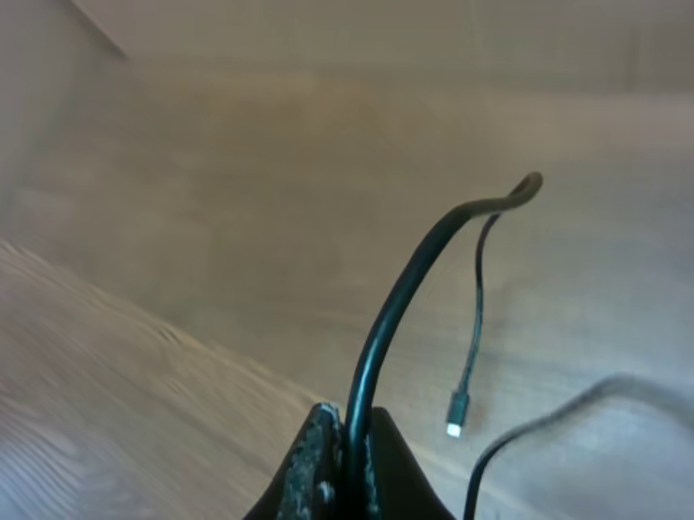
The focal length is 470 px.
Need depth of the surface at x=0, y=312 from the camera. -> roughly 689 mm
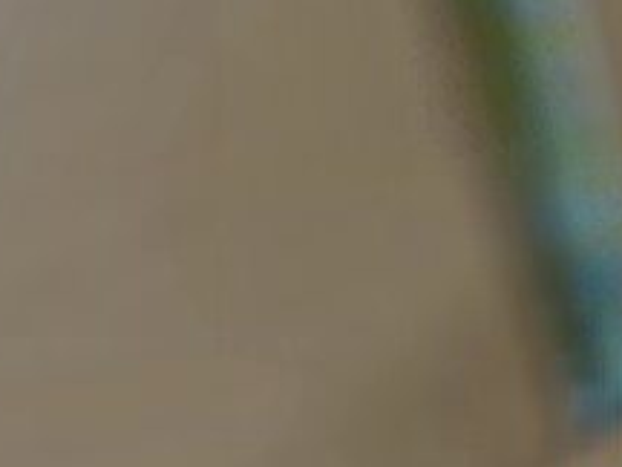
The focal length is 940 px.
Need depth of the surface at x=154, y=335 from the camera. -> roughly 470 mm
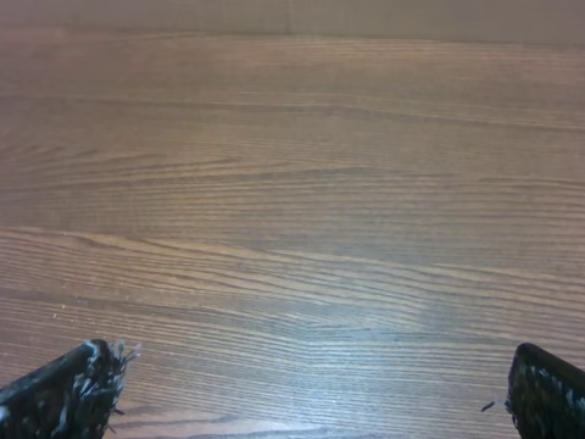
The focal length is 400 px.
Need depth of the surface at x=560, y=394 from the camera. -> roughly 73 mm
